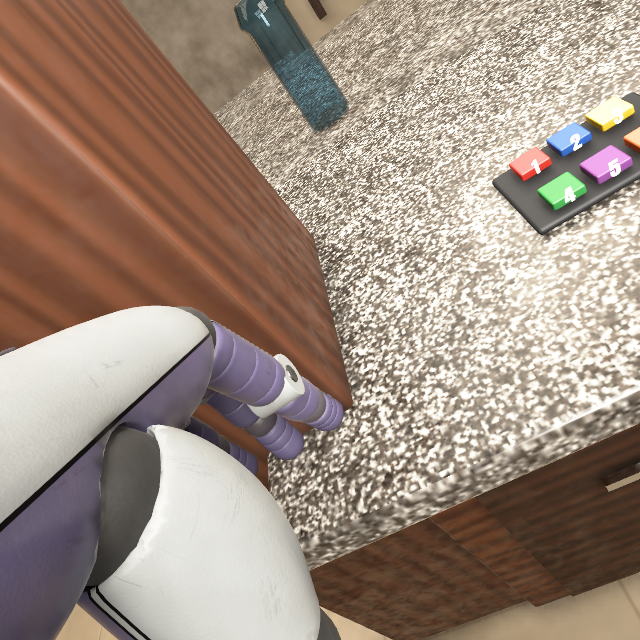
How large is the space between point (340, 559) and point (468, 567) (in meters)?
0.29

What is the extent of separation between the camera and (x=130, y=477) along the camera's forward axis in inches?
2.94

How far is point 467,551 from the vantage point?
3.180 feet

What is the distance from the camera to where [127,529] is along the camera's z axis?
7.3 centimetres

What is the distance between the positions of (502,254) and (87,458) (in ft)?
2.17

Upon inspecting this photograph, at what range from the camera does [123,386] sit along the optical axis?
0.09 metres

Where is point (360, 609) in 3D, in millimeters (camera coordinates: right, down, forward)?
(89, 635, 1084)

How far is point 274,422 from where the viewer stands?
0.21m

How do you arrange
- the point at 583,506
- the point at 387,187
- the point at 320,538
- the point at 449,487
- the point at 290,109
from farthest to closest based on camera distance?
the point at 290,109
the point at 387,187
the point at 583,506
the point at 320,538
the point at 449,487

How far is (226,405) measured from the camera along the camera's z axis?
0.20 m

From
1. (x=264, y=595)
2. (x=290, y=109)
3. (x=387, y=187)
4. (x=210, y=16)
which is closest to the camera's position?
(x=264, y=595)

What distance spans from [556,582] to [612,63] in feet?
3.36

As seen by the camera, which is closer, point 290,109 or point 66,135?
point 66,135

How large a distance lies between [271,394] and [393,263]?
25.34 inches

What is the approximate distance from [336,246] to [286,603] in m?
0.85

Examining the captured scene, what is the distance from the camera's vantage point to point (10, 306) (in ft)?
1.59

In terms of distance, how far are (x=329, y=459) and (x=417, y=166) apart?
57.9 centimetres

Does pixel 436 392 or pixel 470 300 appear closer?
pixel 436 392

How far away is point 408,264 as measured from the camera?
2.504ft

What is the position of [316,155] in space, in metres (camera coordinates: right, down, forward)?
(-0.009, -0.410, 1.234)

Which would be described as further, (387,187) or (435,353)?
(387,187)

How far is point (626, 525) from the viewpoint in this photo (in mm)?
882

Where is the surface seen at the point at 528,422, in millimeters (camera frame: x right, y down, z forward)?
(210, 103, 499)
